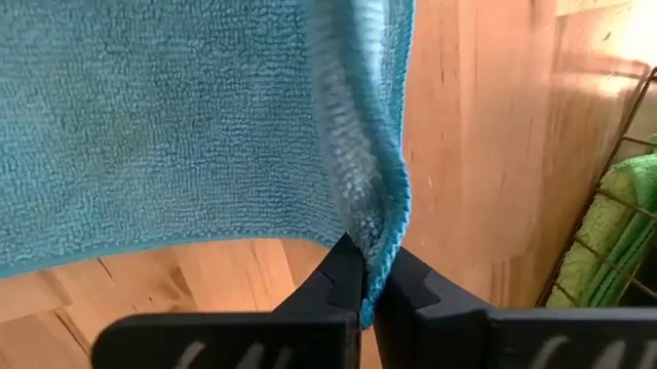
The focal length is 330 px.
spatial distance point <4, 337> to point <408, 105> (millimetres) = 189
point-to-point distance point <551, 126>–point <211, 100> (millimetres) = 153
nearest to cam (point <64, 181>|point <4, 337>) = point <64, 181>
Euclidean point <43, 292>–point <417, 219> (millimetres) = 160
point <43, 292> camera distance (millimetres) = 131
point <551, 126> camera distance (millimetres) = 158
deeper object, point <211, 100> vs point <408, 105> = point <408, 105>
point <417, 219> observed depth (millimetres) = 159
